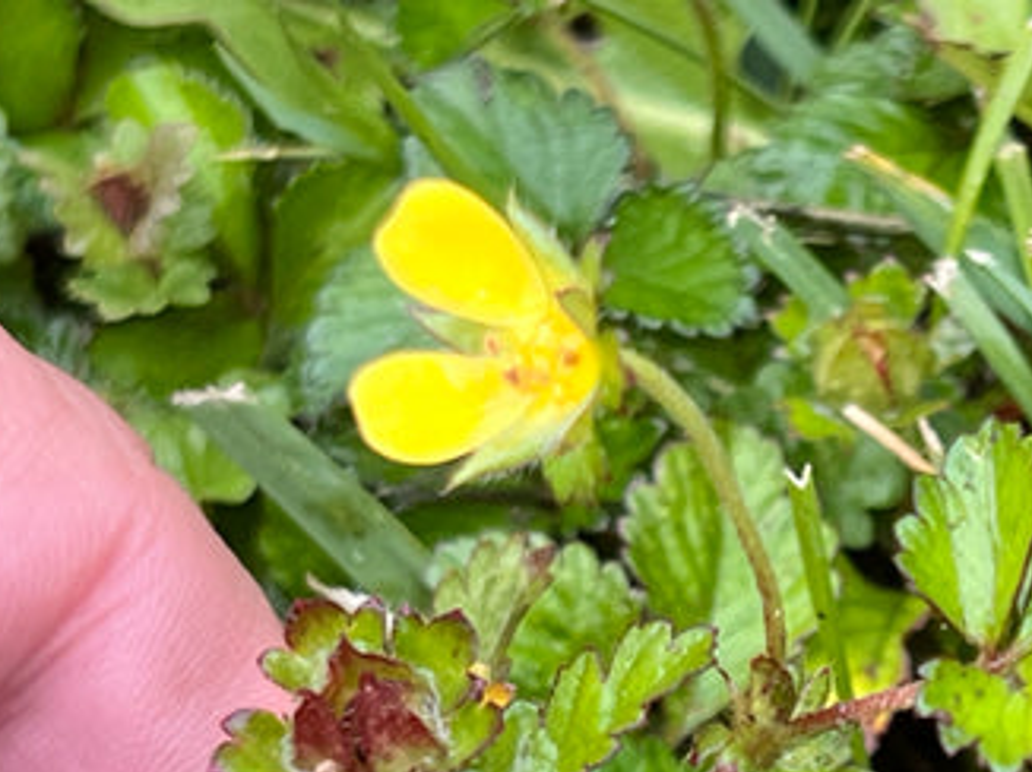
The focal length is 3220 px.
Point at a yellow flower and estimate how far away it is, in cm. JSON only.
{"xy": [485, 336], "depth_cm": 15.8}
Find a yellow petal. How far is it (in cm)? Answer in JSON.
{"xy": [460, 254], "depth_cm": 15.7}
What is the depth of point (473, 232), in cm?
15.7
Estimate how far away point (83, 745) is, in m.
0.177
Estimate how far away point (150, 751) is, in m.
0.176
